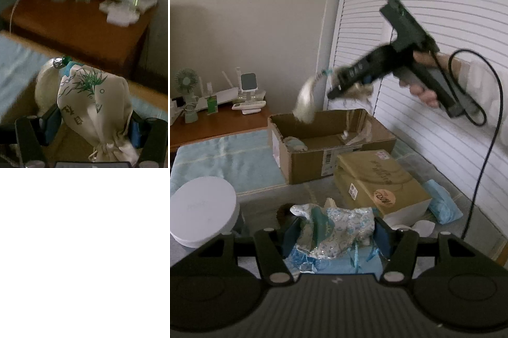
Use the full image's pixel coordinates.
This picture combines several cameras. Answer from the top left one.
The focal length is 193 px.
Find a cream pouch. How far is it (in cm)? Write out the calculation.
Location: (96, 107)
Edge pixels: (62, 118), (132, 110)
Size in pixels = √((132 − 62)² + (118 − 110)²) = 70 px
Actual size ≈ 4.3 cm
Depth = focal length × actual size ÷ size in pixels = 193 × 4.3 ÷ 70 = 11.9 cm
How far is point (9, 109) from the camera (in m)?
0.233
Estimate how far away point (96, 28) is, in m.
0.574
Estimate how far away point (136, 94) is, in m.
0.346
